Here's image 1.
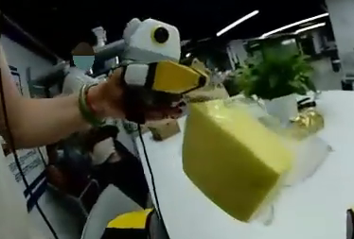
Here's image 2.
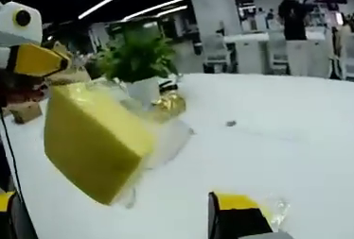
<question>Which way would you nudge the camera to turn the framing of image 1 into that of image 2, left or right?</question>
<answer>right</answer>
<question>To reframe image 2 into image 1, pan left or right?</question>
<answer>left</answer>
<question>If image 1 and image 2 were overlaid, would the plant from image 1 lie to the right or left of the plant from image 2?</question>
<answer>right</answer>
